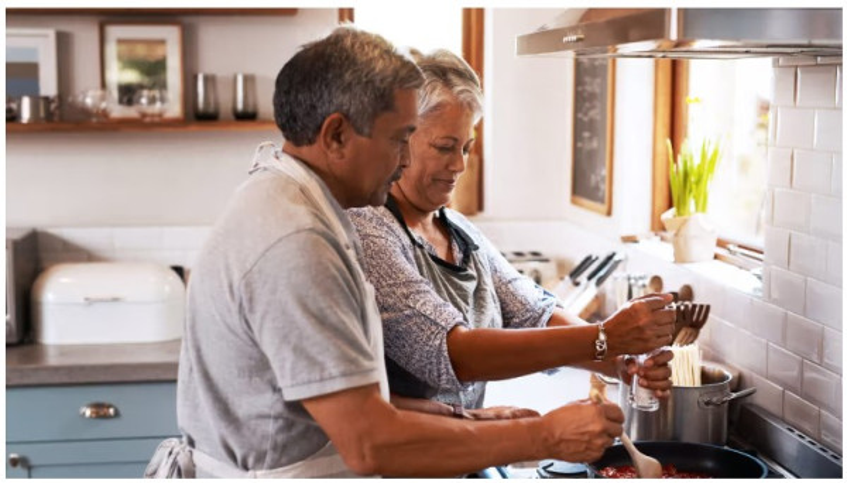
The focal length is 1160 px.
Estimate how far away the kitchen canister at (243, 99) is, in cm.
428.1
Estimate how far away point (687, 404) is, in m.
2.596
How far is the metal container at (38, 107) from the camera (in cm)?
418.8
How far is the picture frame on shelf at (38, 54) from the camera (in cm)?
424.6
